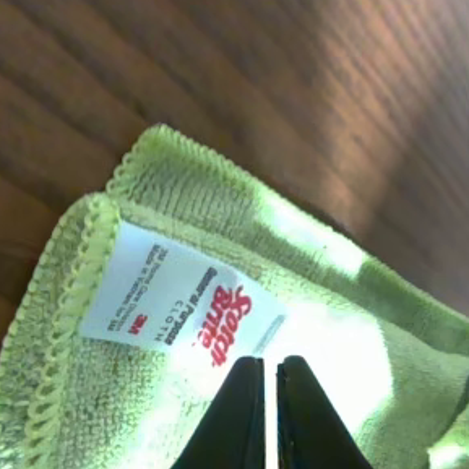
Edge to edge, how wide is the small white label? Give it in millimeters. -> 22
